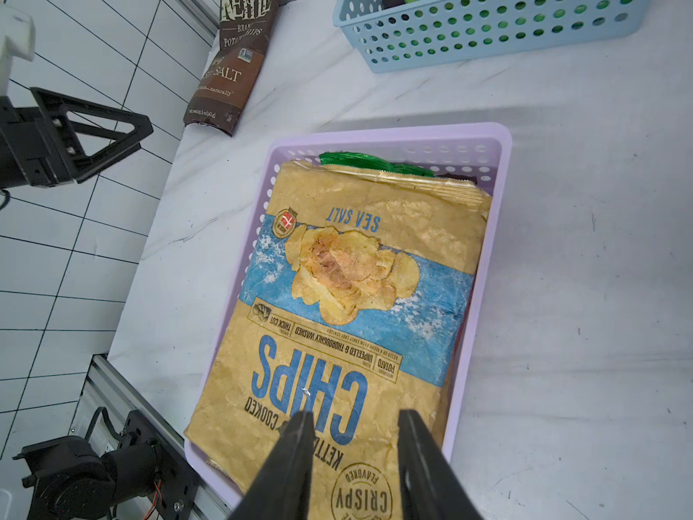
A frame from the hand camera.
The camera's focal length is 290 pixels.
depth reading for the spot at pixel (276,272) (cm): 28.4
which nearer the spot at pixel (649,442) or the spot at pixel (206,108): spot at pixel (649,442)
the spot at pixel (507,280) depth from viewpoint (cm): 26.4
